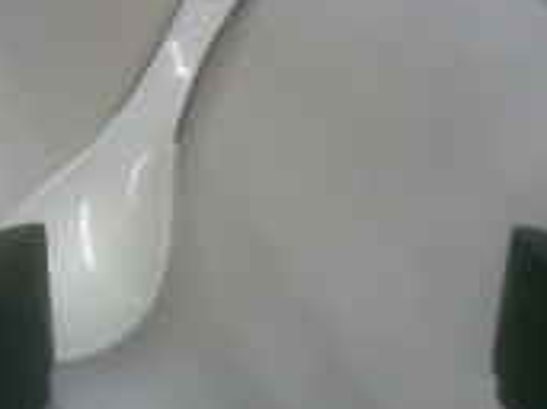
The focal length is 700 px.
camera to pixel (359, 254) distance pls
(1) 3.6 centimeters
(2) 19.0 centimeters
(3) 6.2 centimeters
(4) 10.9 centimeters
-> (2)
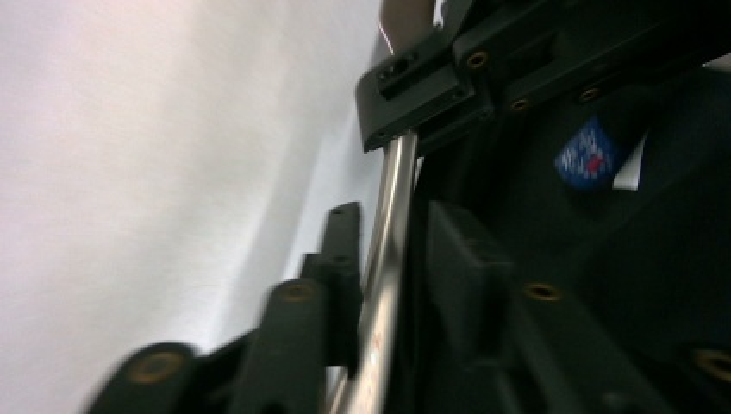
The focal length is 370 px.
camera to pixel (400, 152) distance pls
(1) 7.1 centimeters
(2) 11.0 centimeters
-> (2)
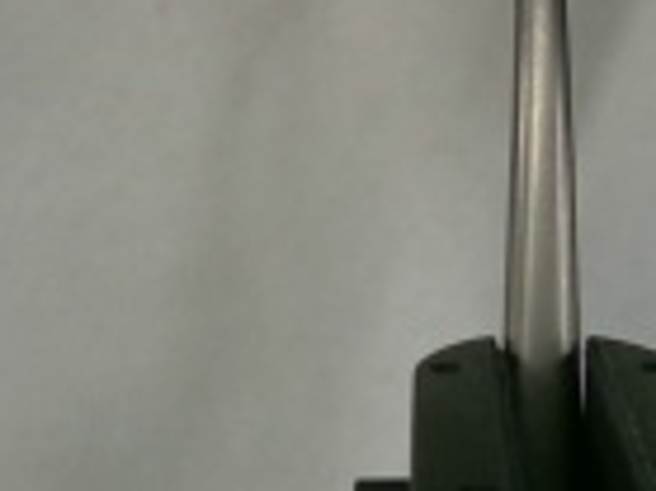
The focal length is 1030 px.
camera to pixel (337, 186) distance pls
(1) 27.0 centimeters
(2) 45.0 centimeters
(3) 75.1 centimeters
(4) 16.2 centimeters
-> (4)
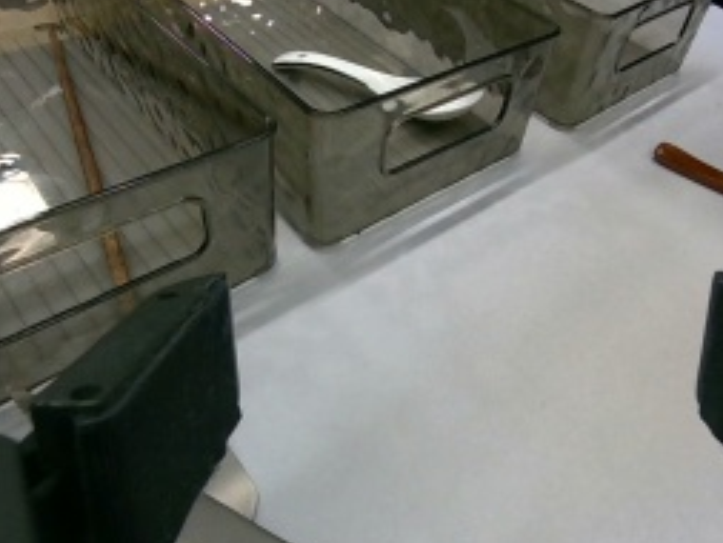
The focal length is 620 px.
camera to pixel (690, 264) distance pls
(1) 30.6 centimeters
(2) 80.0 centimeters
(3) 18.9 centimeters
(4) 49.5 centimeters
-> (1)
